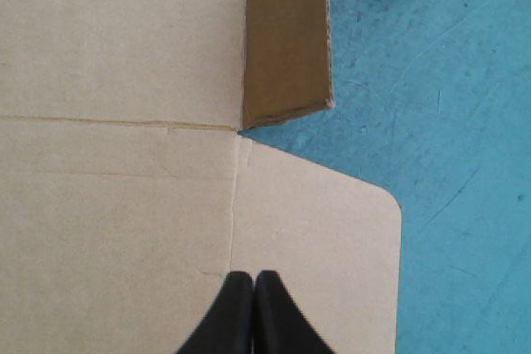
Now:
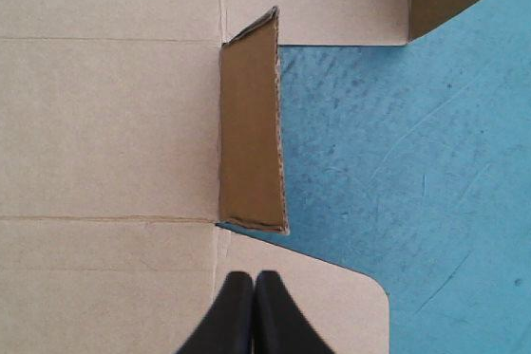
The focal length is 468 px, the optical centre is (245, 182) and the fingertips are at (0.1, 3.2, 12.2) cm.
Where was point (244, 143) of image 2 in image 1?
[279, 38]
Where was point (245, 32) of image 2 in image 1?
out of view
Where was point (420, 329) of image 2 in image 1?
[429, 241]
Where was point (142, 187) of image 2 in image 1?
[165, 92]
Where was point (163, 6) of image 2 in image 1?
out of view
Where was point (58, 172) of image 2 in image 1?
[80, 73]
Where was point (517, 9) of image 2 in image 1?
out of view
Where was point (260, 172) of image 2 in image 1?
[300, 55]
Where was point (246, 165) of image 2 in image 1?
[281, 60]
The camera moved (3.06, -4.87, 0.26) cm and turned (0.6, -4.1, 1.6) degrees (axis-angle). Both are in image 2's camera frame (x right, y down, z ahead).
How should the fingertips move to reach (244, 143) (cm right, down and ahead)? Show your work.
In image 1: (279, 38)
Lens distortion: small
Corrected for the turn = (279, 38) rotated by (-0.6, 4.1, -1.6) degrees = (309, 41)
Disparity in y = 41 - 143 = -102 px
Pixels from centre = 41 - 182 = -141 px
Depth = (focal length * move down - pixels from centre * move ahead) / disparity = (468 * (-4.87) - (-141) * 0.26) / (-102) = (-2279.16 - (-36.66)) / (-102) = -2242.5 / (-102) = 22.0 cm
Right of the camera = (x - centre x) * depth / focal length = (244 - 245) * 22.0 / 468 = 0.0 cm
Down from the camera = (y - centre y) * depth / focal length = (143 - 182) * 22.0 / 468 = -1.8 cm
From the fingertips = (right, down, depth) - fingertips = (0.0, -1.8, 22.0) - (0.1, 3.2, 12.2) = (-0.1, -5.0, 9.8) cm
Between the fingers? no
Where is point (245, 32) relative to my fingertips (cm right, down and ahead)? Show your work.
In image 1: out of view, so can't triangulate
Depth: about 21.6 cm
Right of the camera = (x - centre x) * depth / focal length = (245 - 245) * 21.6 / 468 = 0.0 cm
Down from the camera = (y - centre y) * depth / focal length = (32 - 182) * 21.6 / 468 = -6.9 cm
From the fingertips = (right, down, depth) - fingertips = (0.0, -6.9, 21.6) - (0.1, 3.2, 12.2) = (-0.1, -10.1, 9.4) cm
Between the fingers? no
